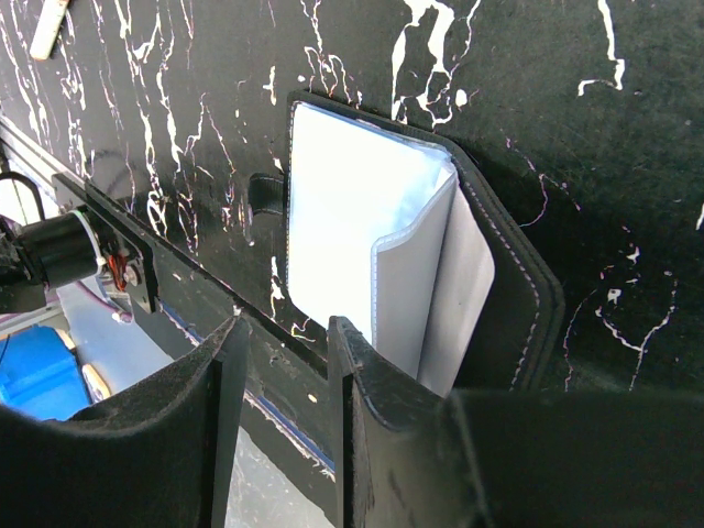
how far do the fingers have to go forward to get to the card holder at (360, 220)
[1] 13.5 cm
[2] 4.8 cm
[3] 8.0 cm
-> [2]
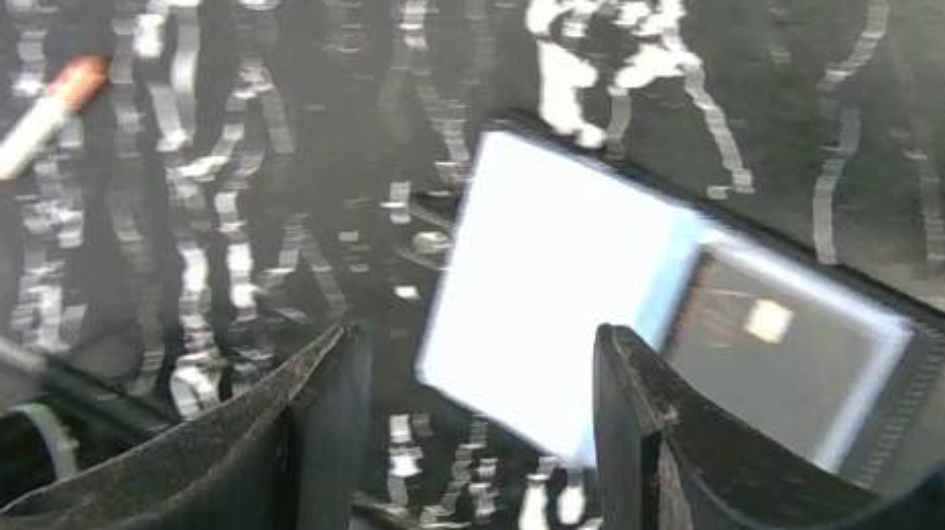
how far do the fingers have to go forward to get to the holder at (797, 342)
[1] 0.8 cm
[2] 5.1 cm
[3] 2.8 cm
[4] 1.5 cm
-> [2]
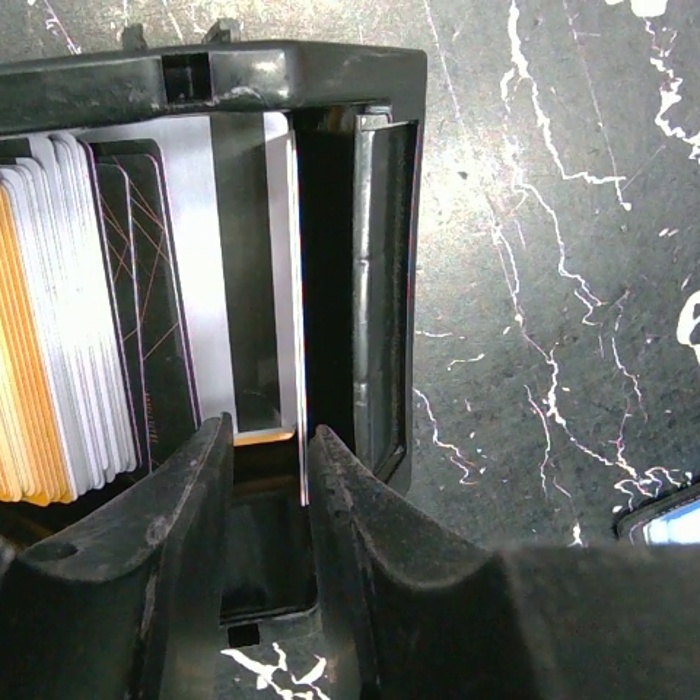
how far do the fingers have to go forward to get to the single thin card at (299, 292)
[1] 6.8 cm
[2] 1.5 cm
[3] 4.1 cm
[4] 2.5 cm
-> [4]
